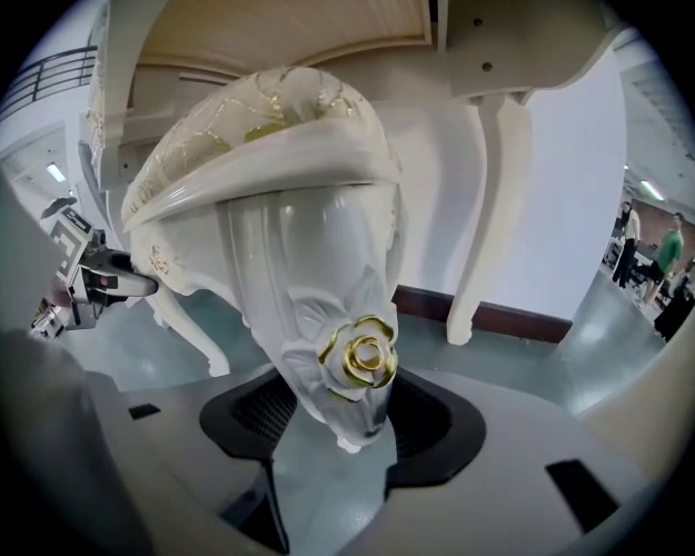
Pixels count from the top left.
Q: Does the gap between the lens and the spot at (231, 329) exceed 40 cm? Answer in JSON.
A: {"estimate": true}
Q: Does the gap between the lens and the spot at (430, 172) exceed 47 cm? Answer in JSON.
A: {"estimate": false}
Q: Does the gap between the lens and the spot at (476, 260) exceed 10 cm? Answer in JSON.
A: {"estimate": true}
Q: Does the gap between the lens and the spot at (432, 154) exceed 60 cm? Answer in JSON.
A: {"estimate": false}
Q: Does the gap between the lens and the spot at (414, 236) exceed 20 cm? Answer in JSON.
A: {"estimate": true}
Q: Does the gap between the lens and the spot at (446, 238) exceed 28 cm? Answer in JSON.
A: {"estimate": true}
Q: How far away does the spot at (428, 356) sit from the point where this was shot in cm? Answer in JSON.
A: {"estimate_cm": 39.1}
